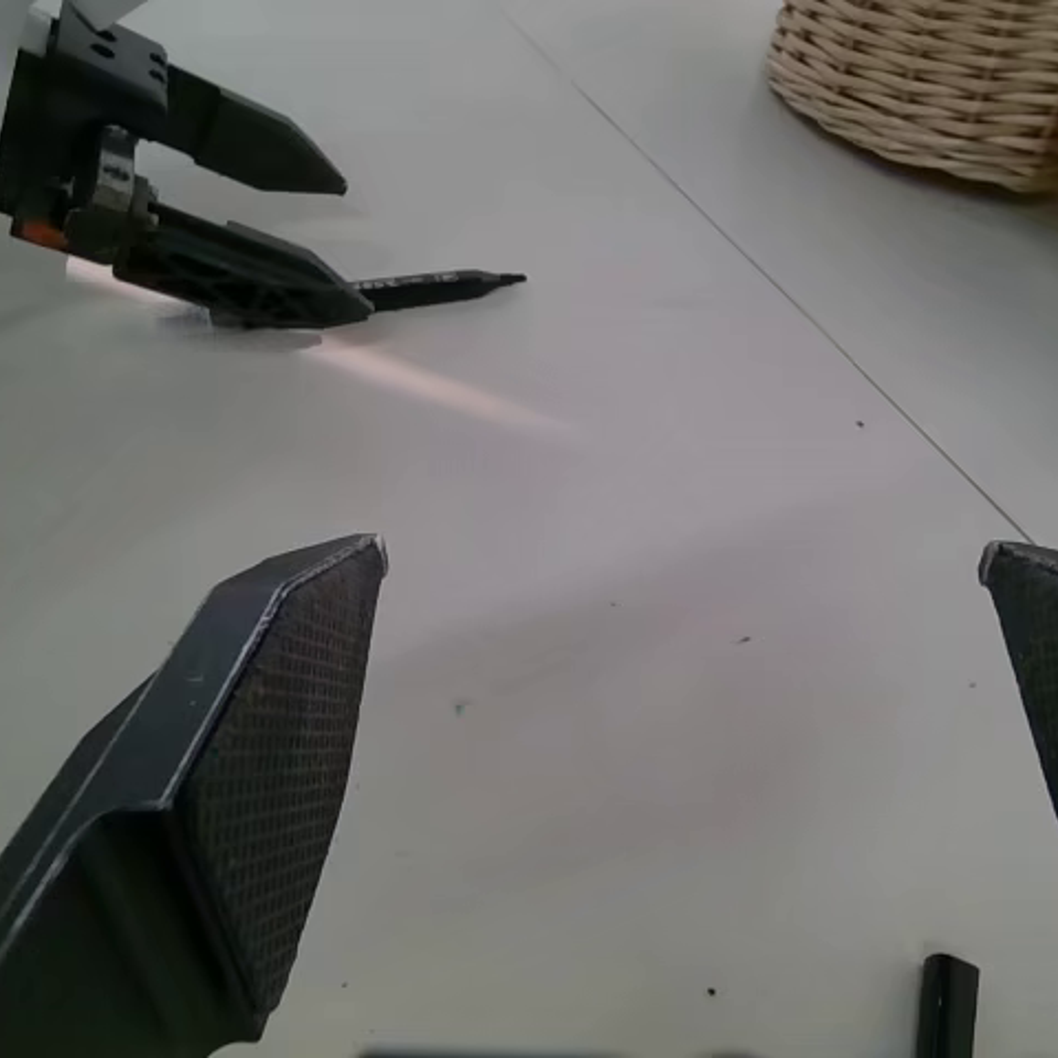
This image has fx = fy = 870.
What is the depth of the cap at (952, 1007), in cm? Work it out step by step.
Actual span ~ 1.2 cm
Opposite edges: (917, 1005), (974, 1009)
Apparent span = sqrt((974 - 917)**2 + (1009 - 1005)**2) = 57 px
Depth = focal length * actual span / apparent span = 870 * 1.2 / 57 = 18.3 cm
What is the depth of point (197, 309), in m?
0.306
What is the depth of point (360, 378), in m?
0.298
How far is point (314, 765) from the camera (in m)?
0.079
